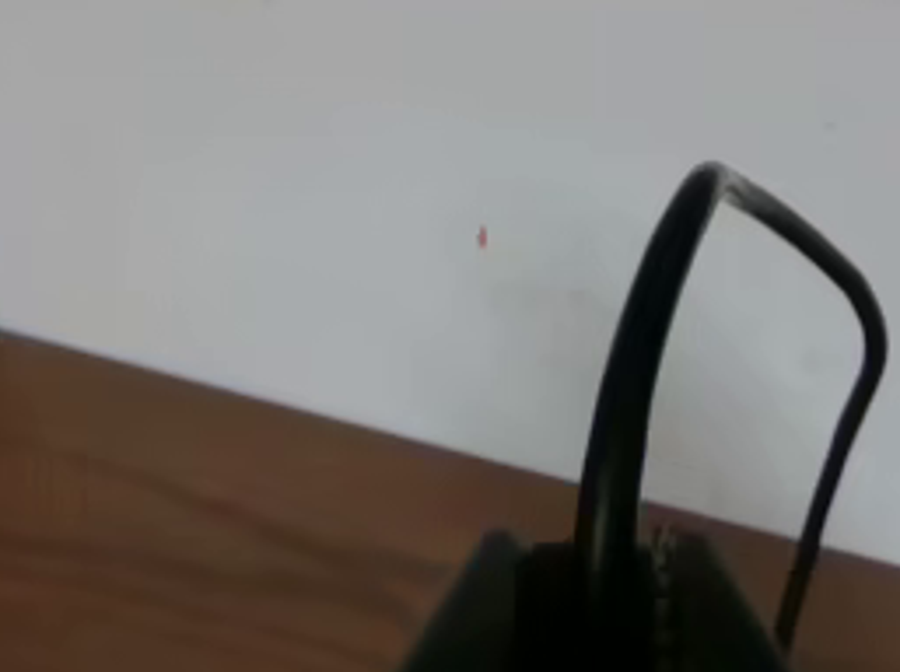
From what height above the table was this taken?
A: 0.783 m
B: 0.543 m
B

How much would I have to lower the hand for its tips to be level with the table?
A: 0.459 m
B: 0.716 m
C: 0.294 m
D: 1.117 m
A

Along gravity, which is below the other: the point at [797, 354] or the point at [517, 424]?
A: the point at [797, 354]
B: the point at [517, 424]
B

